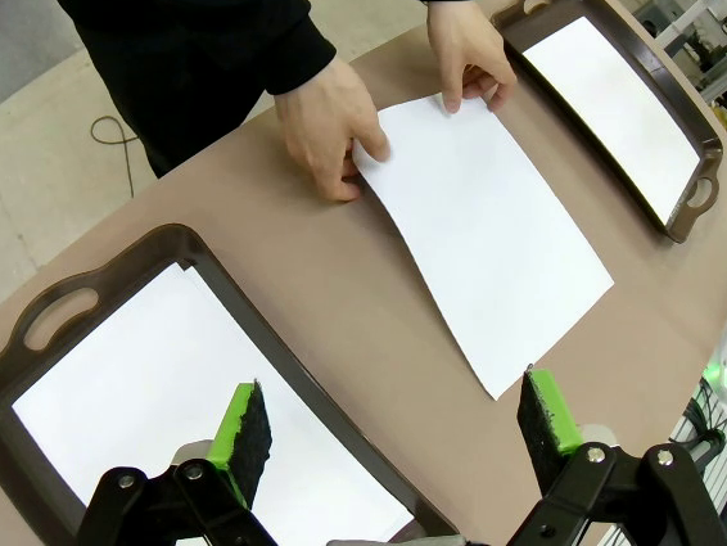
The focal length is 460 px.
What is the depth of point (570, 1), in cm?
63.5
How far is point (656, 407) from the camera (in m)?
0.47
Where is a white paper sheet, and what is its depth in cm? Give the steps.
Position in the image: (511, 270)
Edge pixels: (402, 104), (554, 343)
Apparent span = sqrt((554 - 402)^2 + (343 - 104)^2) = 283 px
Real span ≈ 30.3 cm
Depth = focal length * real span / apparent span = 460 * 30.3 / 283 = 49.3 cm
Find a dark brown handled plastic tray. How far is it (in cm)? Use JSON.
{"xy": [28, 478], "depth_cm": 28.6}
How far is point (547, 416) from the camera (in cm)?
11.1
